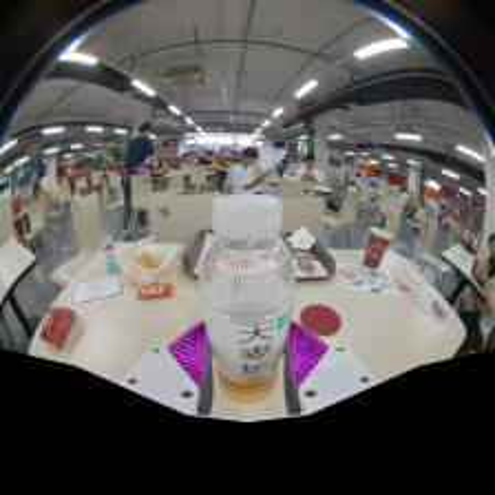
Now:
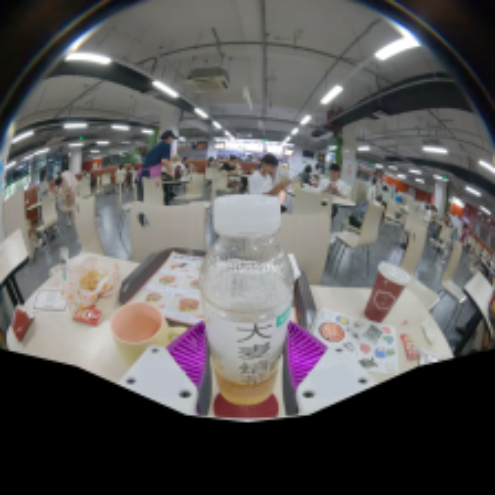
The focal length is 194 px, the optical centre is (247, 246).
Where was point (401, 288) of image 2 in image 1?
[388, 242]
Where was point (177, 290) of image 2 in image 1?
hidden
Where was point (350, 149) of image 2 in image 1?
[321, 138]
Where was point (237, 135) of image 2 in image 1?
[208, 130]
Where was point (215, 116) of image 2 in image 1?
[187, 112]
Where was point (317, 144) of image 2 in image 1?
[287, 135]
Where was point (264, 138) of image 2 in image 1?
[234, 131]
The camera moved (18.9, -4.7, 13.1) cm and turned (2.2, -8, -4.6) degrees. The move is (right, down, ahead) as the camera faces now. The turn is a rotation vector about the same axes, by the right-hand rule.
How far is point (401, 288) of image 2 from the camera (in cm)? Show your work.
Match in image 1: (388, 242)
Lens distortion: too large to triangulate
Depth ≈ 30.1 cm
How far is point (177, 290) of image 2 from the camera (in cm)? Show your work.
Match in image 1: hidden, so can't triangulate
Depth ≈ 41.9 cm
